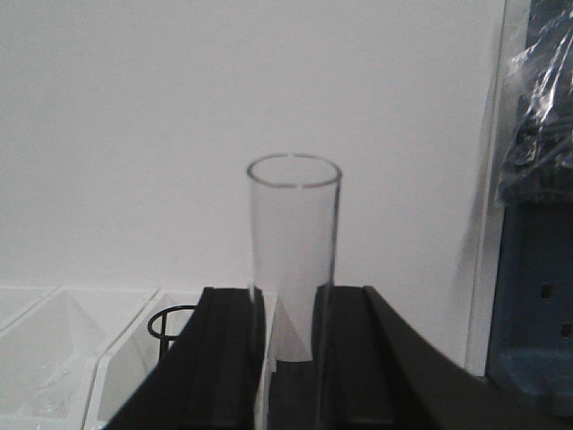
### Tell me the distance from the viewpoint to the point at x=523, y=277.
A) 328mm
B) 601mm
B

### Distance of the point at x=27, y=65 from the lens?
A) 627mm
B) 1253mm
A

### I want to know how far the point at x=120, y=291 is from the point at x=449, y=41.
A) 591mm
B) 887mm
A

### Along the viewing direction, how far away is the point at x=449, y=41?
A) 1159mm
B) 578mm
B

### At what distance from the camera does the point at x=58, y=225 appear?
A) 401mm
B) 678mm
B

